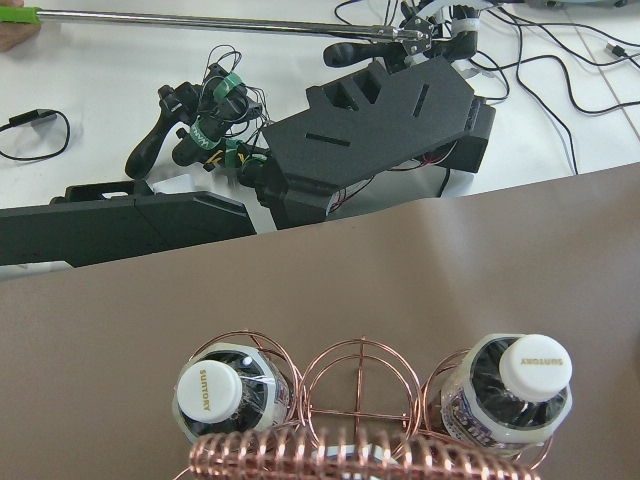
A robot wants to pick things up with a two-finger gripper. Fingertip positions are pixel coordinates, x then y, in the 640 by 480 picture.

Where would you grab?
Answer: [[188, 111], [250, 115]]

